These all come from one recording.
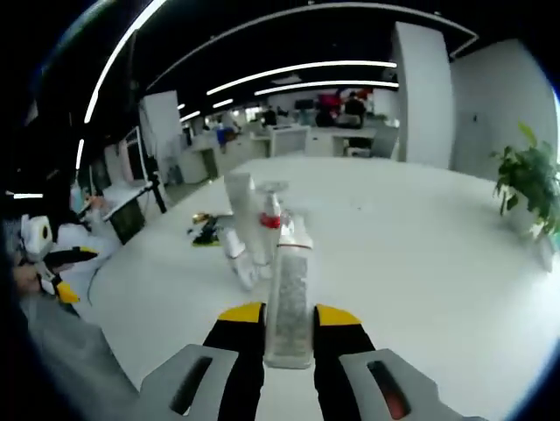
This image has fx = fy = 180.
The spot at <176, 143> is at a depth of 3.21m.
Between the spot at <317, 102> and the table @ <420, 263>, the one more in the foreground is the table @ <420, 263>.
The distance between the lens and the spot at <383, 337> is 0.19m.
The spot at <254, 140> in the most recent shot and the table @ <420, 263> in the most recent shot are 2.65m apart.
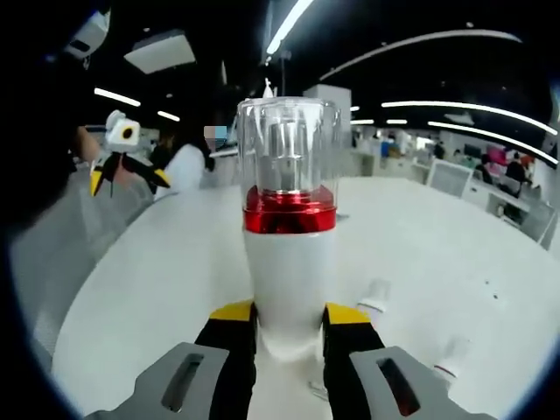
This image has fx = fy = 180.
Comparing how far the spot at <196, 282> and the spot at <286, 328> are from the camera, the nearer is the spot at <286, 328>.
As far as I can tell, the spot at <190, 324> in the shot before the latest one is 0.23m from the camera.
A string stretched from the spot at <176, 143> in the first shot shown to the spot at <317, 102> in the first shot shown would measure 3.60m.
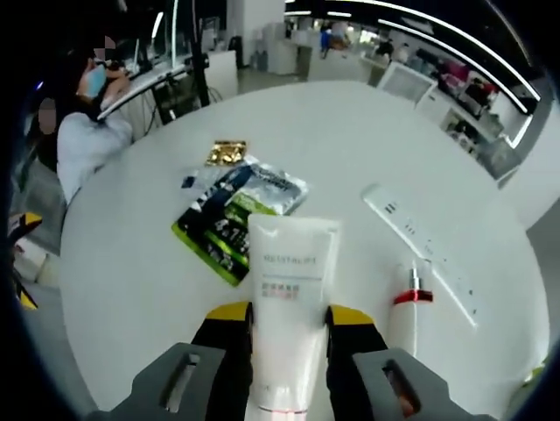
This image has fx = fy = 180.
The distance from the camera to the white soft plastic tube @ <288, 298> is 0.10m.
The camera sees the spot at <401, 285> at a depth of 0.18m.
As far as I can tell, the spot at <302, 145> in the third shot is 0.30m from the camera.
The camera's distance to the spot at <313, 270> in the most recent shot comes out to 0.10m.
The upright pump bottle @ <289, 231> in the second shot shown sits 0.07m from the camera.
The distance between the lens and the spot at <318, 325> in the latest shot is 0.10m.
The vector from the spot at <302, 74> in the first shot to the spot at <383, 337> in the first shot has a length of 5.35m.
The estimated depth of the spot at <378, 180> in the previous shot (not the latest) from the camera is 0.78m.
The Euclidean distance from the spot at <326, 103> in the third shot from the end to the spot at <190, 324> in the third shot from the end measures 5.16m.
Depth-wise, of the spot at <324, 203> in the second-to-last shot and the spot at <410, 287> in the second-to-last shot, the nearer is the spot at <324, 203> in the second-to-last shot.
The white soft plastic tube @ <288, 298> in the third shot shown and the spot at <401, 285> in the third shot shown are 0.16m apart.
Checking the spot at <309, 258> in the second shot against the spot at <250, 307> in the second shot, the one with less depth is the spot at <309, 258> in the second shot.
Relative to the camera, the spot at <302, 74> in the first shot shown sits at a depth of 3.76m.
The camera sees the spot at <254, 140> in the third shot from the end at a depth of 2.49m.
